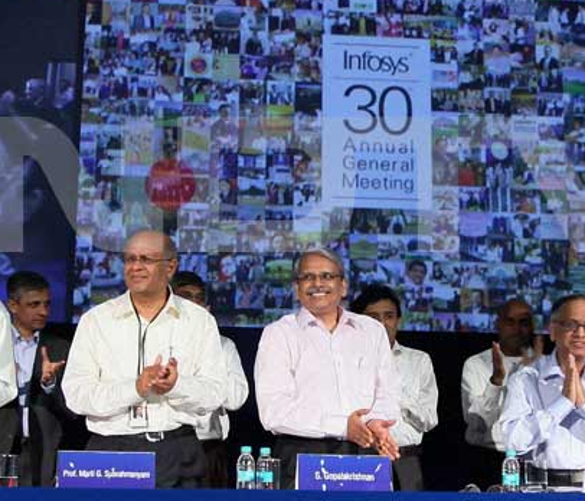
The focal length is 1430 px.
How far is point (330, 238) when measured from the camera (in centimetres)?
596

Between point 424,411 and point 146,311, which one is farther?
point 424,411

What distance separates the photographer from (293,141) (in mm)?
5985

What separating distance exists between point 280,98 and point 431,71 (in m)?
0.66

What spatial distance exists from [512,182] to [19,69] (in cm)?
210

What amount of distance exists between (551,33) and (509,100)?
1.13 ft

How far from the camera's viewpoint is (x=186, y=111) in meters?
5.94

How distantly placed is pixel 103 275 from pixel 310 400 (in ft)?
6.06

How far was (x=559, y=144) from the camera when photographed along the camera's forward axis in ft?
19.9

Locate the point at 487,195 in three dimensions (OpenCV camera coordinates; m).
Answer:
(0.83, -0.23, 6.03)

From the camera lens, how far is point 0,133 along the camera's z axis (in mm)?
5878

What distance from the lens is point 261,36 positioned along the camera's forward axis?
5.98m

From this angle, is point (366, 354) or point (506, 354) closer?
point (366, 354)

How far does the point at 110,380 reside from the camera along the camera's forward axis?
404 cm

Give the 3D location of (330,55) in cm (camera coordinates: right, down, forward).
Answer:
(16, -82, 601)

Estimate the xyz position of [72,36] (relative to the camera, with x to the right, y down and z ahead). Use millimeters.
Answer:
(-905, -881, 5897)

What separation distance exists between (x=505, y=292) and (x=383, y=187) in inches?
26.4

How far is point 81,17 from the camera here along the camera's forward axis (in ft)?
19.4

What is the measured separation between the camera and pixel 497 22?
607 cm

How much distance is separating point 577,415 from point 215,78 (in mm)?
2426
